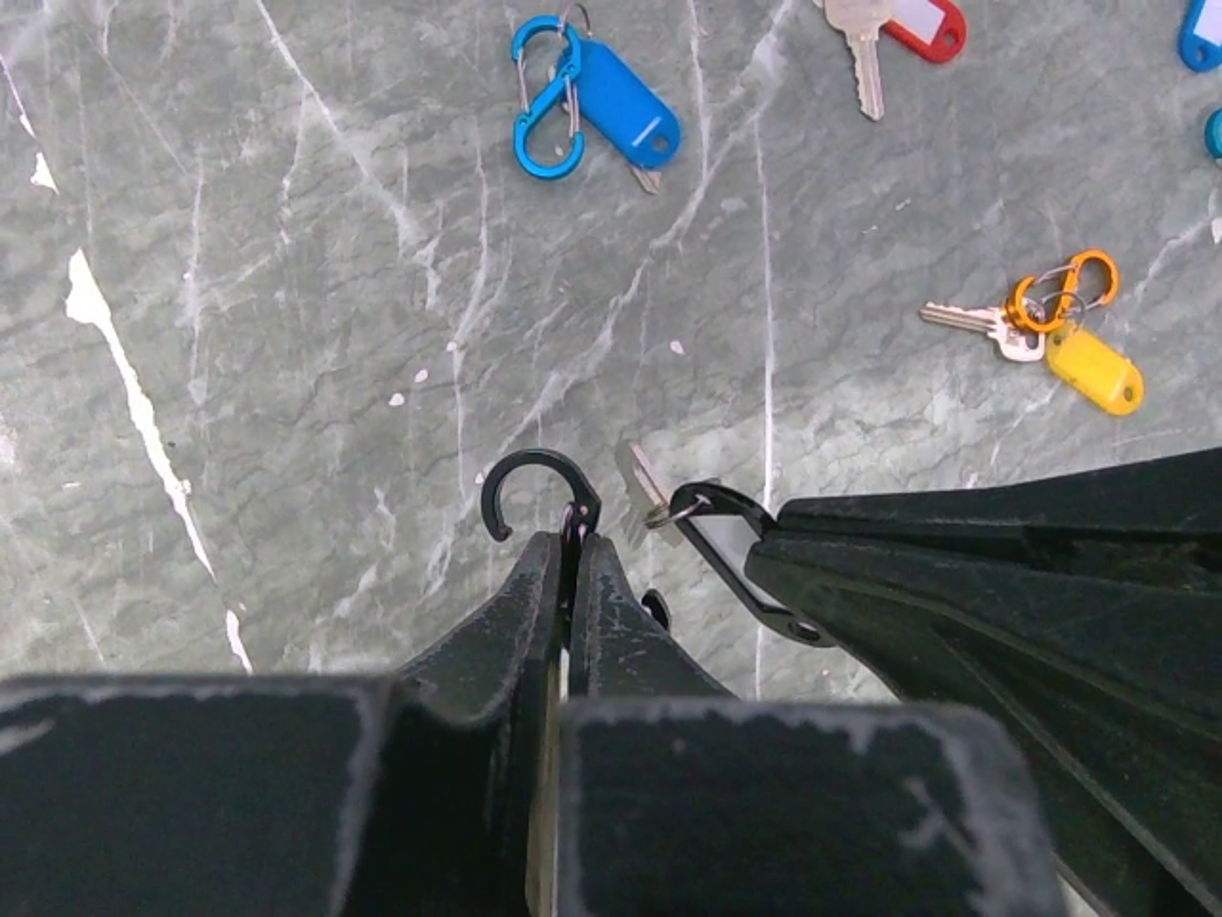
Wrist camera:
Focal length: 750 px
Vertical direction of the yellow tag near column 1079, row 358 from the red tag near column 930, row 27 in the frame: down
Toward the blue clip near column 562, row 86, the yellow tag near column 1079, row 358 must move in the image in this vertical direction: up.
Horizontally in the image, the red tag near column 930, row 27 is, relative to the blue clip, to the right.
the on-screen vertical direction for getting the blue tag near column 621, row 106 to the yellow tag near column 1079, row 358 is down
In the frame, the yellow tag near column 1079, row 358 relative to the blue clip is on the right.
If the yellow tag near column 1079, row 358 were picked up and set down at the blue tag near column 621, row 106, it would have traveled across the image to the left.
